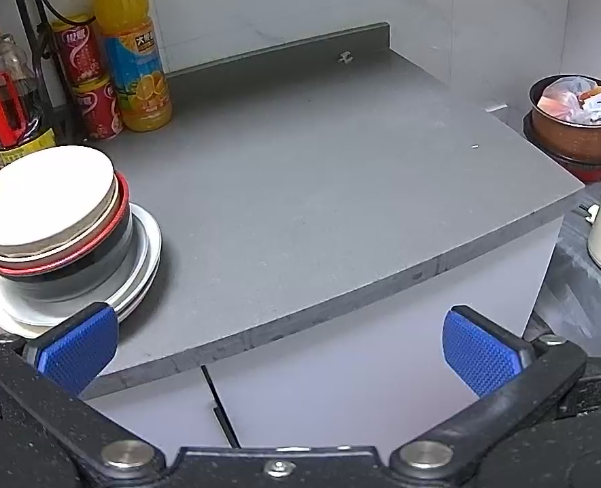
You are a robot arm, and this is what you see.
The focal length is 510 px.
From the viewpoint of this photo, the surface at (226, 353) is 47.1 cm away.
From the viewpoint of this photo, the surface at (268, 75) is 83.9 cm away.
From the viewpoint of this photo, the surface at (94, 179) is 44.0 cm away.
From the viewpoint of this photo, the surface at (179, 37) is 75.5 cm away.
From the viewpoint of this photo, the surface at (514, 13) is 98.2 cm away.
